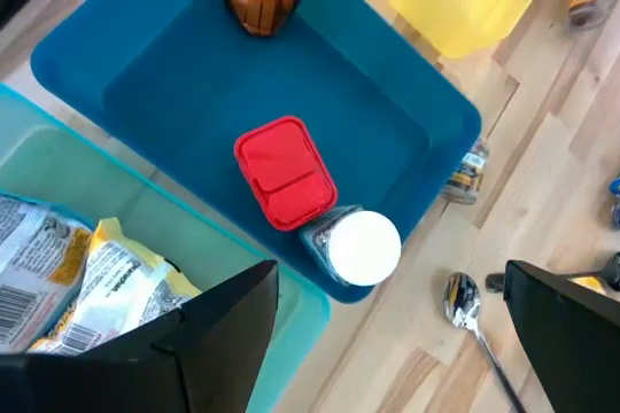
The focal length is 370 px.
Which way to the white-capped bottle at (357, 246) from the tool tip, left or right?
Left, I think.
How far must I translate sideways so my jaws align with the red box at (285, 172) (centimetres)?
5.8cm to the left, roughly.
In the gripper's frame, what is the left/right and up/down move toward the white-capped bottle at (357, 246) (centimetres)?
Move 1.3cm to the left and 4.0cm down.
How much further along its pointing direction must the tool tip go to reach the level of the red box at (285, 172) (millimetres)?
Looks like 131mm.
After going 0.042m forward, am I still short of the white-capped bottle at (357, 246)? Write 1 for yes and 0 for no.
1
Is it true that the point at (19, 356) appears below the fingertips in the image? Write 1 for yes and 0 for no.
1.
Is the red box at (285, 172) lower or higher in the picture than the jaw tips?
The red box at (285, 172) is higher in the picture.
